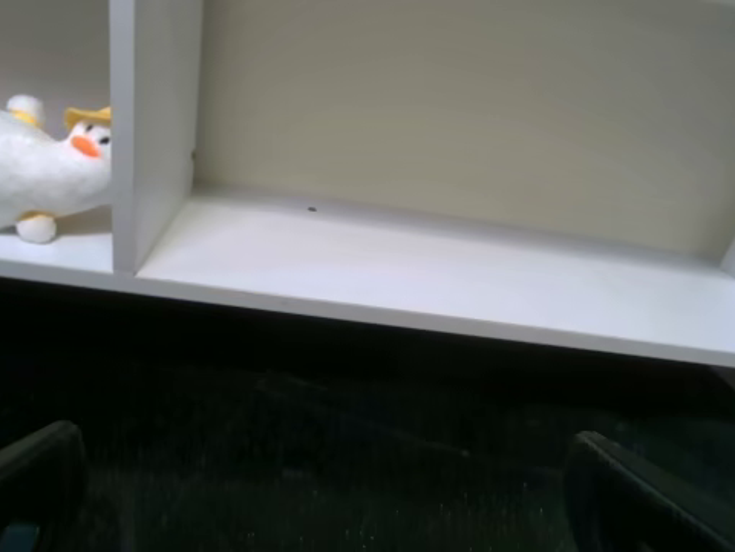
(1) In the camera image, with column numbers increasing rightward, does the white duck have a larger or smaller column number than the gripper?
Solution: smaller
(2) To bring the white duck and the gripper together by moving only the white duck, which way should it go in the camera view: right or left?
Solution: right
